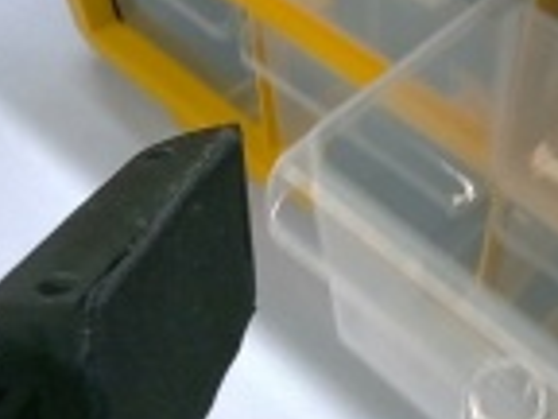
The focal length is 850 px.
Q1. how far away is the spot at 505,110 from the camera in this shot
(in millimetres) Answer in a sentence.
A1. Relative to the camera, the spot at 505,110 sits at a depth of 199 mm.

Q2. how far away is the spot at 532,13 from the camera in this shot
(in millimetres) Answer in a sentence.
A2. Relative to the camera, the spot at 532,13 sits at a depth of 186 mm.

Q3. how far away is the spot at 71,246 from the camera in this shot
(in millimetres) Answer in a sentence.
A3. Relative to the camera, the spot at 71,246 sits at a depth of 79 mm.

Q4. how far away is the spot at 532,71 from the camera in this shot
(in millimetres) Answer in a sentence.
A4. Relative to the camera, the spot at 532,71 sits at a depth of 192 mm.

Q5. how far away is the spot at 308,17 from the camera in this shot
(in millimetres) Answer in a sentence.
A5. Relative to the camera, the spot at 308,17 sits at a depth of 303 mm.

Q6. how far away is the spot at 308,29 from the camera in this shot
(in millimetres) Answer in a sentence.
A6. Relative to the camera, the spot at 308,29 sits at a depth of 302 mm.

